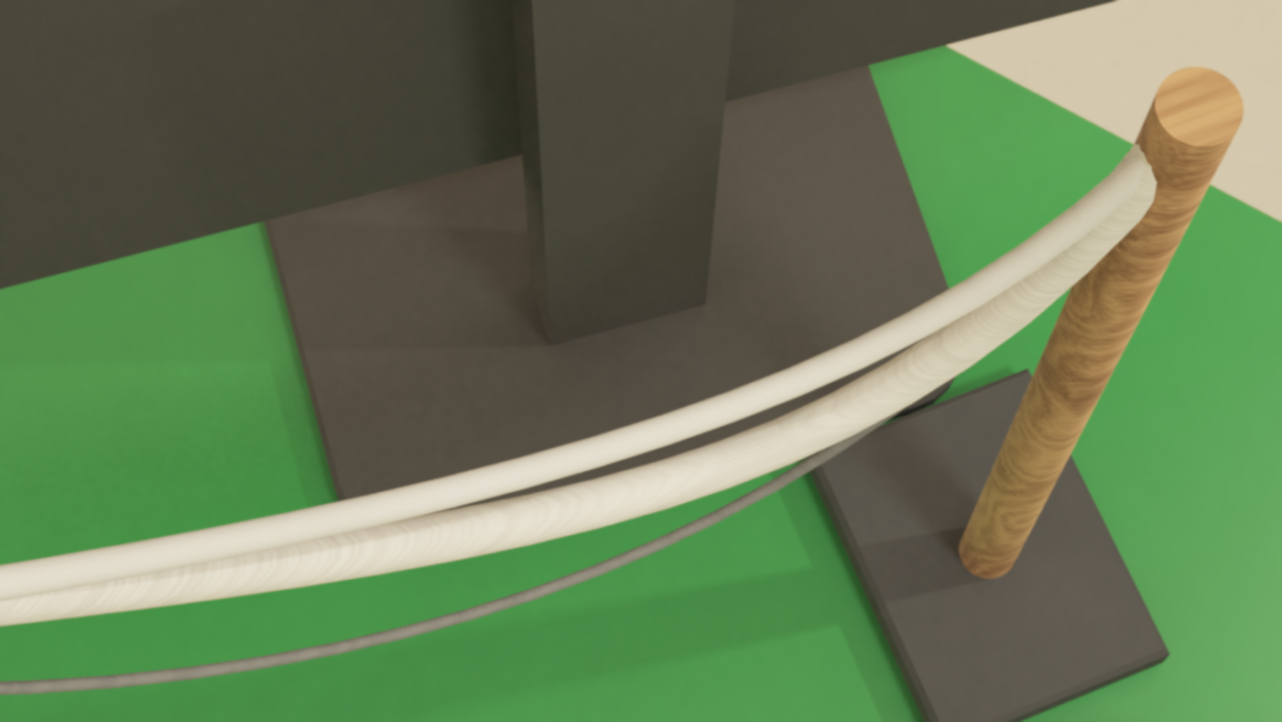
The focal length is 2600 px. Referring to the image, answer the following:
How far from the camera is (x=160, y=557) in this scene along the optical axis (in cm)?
53.9

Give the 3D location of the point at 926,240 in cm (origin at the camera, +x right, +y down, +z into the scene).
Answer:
(9.8, -4.2, 89.7)

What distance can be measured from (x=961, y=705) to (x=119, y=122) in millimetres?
326

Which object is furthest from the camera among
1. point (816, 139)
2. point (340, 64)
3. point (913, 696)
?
point (816, 139)

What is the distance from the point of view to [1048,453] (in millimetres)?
732

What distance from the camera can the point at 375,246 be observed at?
894 millimetres

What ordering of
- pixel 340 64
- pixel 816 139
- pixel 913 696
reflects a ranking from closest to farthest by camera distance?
pixel 340 64 < pixel 913 696 < pixel 816 139

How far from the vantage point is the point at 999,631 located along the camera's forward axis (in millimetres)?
842

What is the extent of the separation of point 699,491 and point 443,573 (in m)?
0.24

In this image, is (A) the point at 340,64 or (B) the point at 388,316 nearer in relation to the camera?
(A) the point at 340,64

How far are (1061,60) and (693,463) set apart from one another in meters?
1.36

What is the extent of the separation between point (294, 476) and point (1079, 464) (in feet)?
0.87

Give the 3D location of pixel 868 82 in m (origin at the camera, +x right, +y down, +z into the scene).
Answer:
(0.080, -0.099, 0.919)

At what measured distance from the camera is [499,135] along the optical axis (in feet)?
2.57

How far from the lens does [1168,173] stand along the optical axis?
56.0cm

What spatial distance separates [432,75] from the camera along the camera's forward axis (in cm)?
73.6

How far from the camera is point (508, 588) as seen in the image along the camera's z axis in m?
0.86

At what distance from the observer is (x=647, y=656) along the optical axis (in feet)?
2.80

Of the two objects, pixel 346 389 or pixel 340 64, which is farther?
pixel 346 389

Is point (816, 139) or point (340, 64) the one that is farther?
point (816, 139)

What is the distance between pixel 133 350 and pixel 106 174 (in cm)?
16.5

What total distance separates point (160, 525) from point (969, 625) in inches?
10.62

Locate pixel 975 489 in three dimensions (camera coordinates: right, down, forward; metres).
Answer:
(0.111, 0.043, 0.860)
